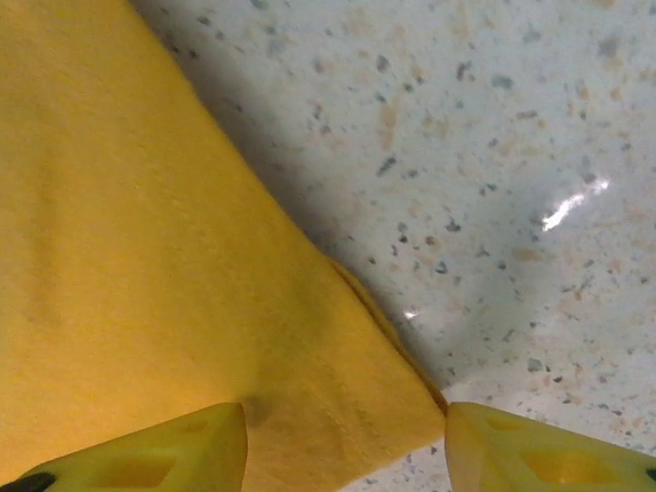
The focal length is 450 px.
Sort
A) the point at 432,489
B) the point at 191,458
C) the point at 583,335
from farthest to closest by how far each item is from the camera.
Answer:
the point at 432,489 → the point at 583,335 → the point at 191,458

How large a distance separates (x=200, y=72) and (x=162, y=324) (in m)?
0.054

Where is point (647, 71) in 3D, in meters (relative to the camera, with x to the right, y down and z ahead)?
(0.053, -0.029, 0.073)

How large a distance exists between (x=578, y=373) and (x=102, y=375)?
11.1 centimetres

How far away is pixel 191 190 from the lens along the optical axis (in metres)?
0.088

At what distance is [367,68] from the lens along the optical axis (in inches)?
3.15

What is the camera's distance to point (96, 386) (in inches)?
4.31

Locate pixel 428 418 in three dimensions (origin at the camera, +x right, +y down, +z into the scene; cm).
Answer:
(2.3, 4.0, 10.1)

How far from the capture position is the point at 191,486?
0.063 m

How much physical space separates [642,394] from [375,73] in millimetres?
89

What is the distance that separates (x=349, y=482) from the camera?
0.111 metres

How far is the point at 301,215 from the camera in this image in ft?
0.305

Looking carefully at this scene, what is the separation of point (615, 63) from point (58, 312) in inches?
4.82

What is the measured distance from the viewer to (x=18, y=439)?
0.117 meters

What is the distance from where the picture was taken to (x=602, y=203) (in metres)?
0.082

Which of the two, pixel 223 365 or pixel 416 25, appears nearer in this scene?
pixel 416 25

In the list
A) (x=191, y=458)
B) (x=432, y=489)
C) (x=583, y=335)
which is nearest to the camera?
(x=191, y=458)

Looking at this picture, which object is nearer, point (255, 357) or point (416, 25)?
point (416, 25)

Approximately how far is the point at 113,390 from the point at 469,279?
0.291 feet

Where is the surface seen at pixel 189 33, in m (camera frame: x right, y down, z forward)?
(-0.025, -0.039, 0.083)

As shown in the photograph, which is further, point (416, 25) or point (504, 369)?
point (504, 369)

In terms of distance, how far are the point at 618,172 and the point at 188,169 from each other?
8.0cm

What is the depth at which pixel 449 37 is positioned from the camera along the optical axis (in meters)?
0.076
